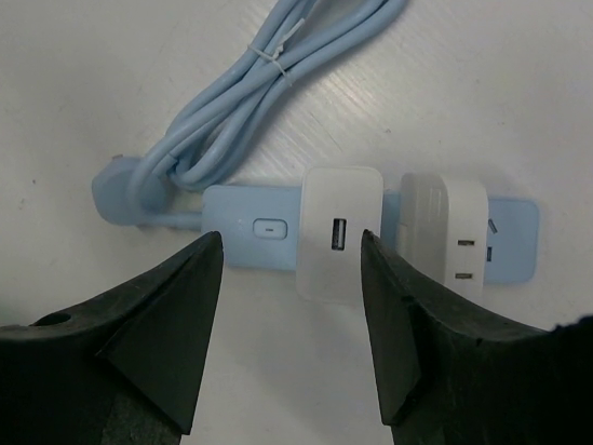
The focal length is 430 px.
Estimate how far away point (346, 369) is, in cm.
25.0
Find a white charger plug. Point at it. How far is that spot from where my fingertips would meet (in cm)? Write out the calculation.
Where the fingertips would meet: pixel (289, 242), depth ≈ 14.9 cm
White charger plug: pixel (443, 211), depth ≈ 15.4 cm
Forward = object depth - fingertip depth = 15.4 - 14.9 = 0.5 cm
Right of the fingertips ≈ 5.6 cm
Down from the fingertips ≈ -1.1 cm
Distance = √(forward² + right² + down²) = √(0.5² + 5.6² + (-1.1)²) = 5.7 cm
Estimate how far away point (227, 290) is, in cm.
25.5
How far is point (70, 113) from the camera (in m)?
0.258
